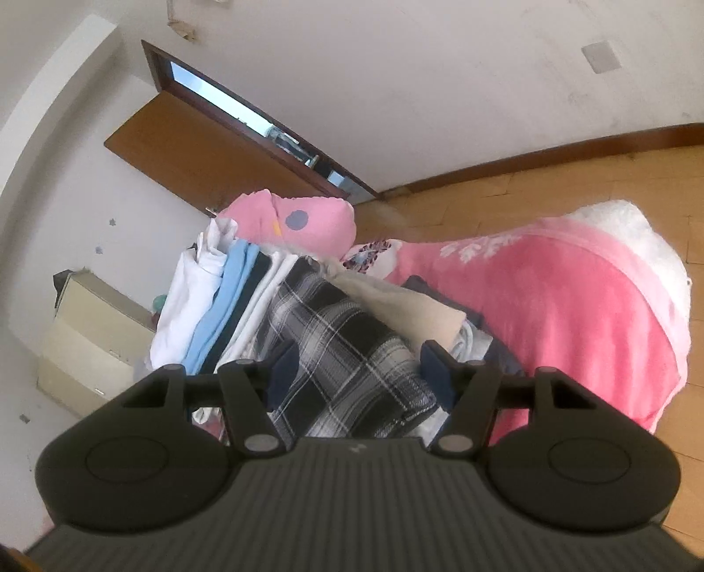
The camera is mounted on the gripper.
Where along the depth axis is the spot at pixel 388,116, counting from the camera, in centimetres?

Approx. 131.8 centimetres.

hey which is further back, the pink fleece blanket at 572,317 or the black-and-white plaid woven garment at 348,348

The pink fleece blanket.

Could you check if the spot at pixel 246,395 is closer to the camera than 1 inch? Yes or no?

No.

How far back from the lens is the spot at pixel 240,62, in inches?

Approx. 53.6 inches.

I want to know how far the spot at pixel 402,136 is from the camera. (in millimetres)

Approx. 1412 millimetres.

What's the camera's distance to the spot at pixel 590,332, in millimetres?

Approx. 205 millimetres.

